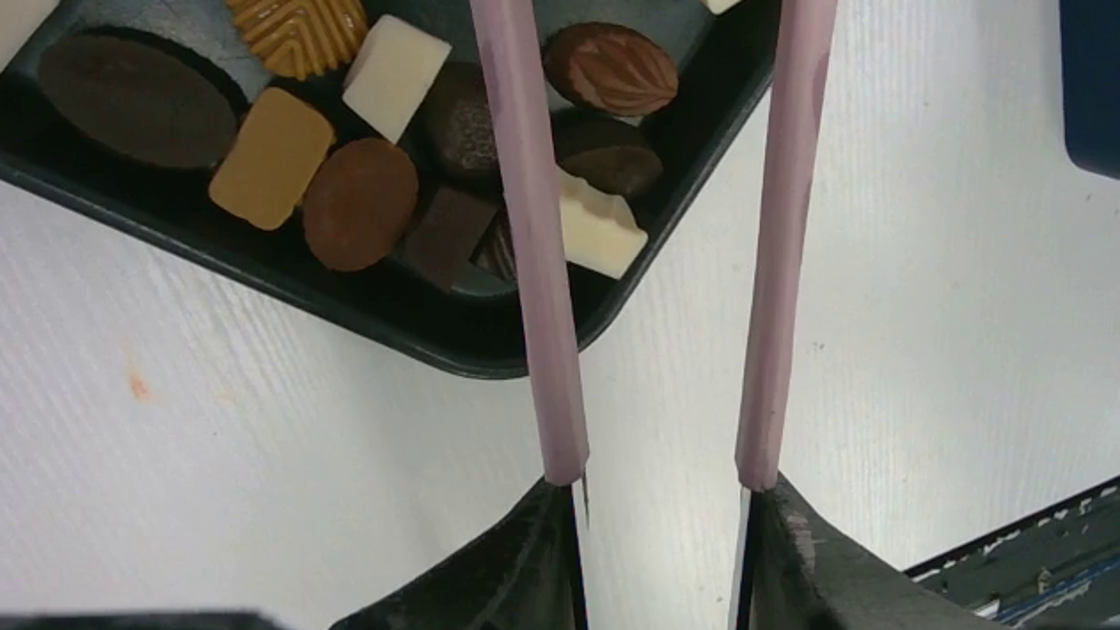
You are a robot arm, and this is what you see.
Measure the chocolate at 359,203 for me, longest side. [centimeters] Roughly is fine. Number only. 4
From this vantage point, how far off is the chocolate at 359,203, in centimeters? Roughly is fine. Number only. 19
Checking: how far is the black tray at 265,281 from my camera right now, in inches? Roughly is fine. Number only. 7
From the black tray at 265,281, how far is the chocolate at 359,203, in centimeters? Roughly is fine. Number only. 3
